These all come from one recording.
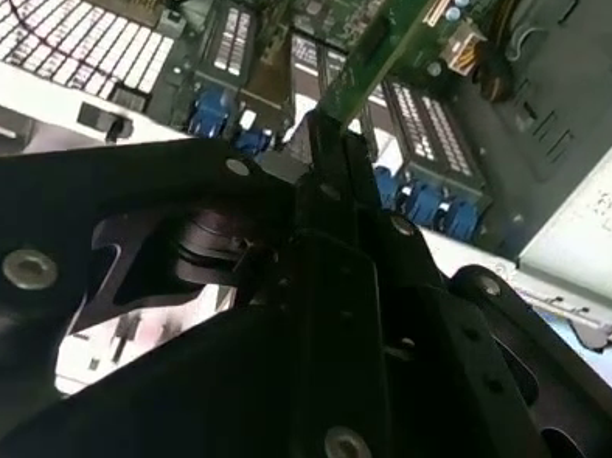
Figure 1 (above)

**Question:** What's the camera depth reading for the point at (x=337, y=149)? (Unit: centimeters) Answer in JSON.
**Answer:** {"result_cm": 15.2}

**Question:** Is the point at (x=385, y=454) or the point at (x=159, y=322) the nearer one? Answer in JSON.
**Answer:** {"result": "point at (x=385, y=454)"}

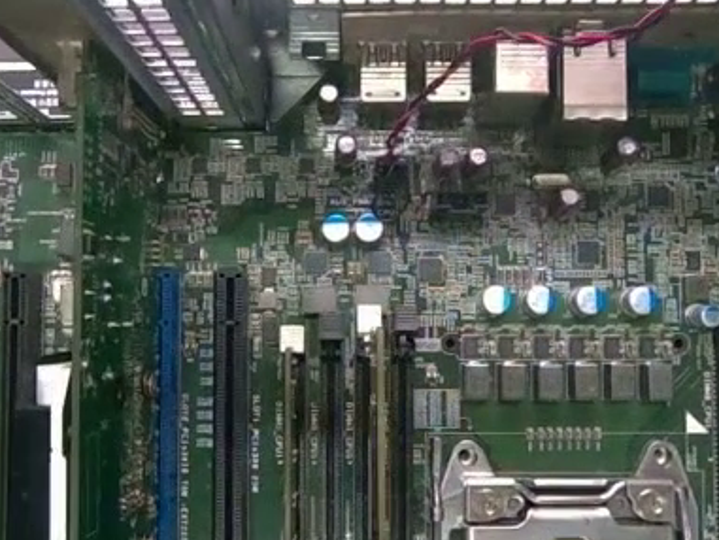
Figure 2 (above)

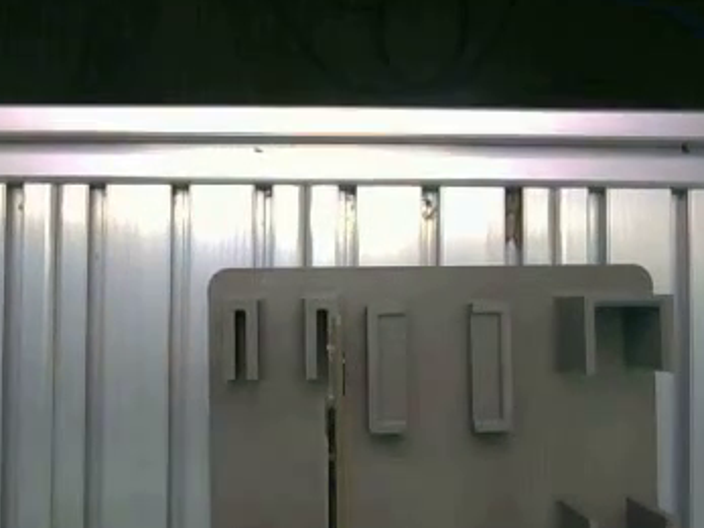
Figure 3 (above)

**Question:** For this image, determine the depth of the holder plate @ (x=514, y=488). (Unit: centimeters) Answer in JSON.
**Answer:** {"result_cm": 37.6}

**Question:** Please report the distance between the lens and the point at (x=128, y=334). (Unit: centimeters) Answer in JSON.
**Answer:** {"result_cm": 37.6}

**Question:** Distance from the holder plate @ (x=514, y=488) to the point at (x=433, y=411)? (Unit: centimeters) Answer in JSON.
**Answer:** {"result_cm": 5.2}

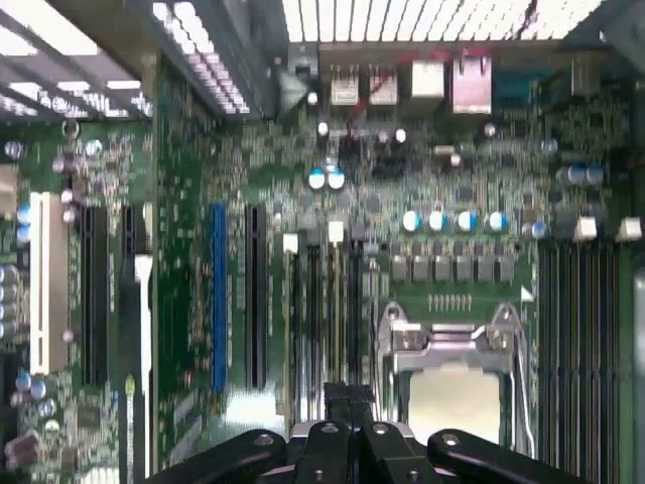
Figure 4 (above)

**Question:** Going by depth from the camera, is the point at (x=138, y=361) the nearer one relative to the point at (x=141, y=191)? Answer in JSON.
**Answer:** {"result": true}

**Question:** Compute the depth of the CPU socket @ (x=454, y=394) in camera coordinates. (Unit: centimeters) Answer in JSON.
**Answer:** {"result_cm": 19.1}

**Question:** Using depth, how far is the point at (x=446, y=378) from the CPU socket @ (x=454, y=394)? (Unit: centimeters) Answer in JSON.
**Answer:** {"result_cm": 0.8}

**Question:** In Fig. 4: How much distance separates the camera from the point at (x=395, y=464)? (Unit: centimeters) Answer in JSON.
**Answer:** {"result_cm": 8.9}

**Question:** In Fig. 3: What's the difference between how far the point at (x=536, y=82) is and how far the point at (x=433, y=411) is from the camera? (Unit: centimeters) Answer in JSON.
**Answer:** {"result_cm": 88.0}

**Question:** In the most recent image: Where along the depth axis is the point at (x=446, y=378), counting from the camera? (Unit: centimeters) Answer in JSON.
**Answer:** {"result_cm": 19.1}

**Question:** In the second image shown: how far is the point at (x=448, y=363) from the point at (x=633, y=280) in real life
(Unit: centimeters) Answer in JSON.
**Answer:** {"result_cm": 5.9}

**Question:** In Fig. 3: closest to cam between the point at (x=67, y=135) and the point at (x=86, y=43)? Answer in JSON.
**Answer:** {"result": "point at (x=67, y=135)"}

